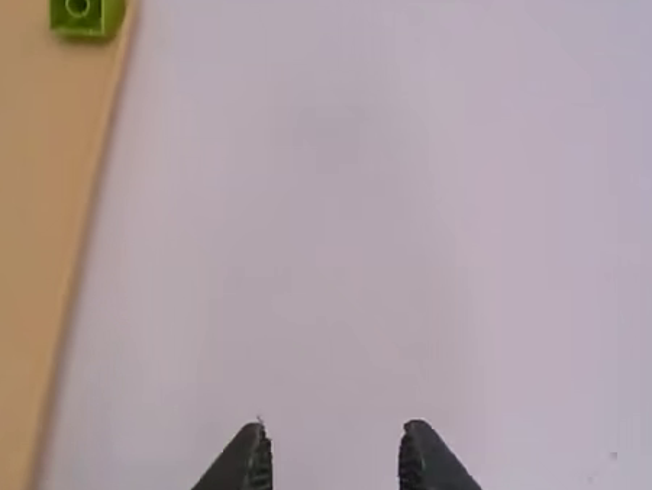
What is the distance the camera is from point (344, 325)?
225 mm

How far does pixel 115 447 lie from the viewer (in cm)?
19.8

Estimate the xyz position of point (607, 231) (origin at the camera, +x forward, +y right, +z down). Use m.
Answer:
(0.251, 0.126, -0.006)

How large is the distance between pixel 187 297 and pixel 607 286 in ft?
0.574

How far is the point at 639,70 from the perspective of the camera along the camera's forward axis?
0.312 meters

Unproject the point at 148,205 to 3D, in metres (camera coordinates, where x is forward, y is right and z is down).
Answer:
(0.258, -0.081, -0.018)

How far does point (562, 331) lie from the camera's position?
0.224 m

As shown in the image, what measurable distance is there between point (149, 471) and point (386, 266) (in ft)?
0.394

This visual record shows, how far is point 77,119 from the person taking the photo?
281 mm

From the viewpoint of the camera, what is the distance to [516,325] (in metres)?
0.225

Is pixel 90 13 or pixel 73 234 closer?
pixel 73 234

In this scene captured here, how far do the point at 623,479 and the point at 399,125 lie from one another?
182mm

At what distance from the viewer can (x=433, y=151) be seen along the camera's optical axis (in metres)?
0.277

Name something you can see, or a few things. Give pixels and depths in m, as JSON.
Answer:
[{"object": "green block", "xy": [87, 6], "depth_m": 0.306}]

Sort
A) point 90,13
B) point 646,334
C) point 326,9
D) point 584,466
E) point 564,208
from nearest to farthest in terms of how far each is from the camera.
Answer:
point 584,466, point 646,334, point 564,208, point 90,13, point 326,9

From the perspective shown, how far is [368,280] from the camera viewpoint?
237 mm

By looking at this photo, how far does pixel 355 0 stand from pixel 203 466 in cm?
27.9

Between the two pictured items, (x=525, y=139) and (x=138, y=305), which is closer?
(x=138, y=305)
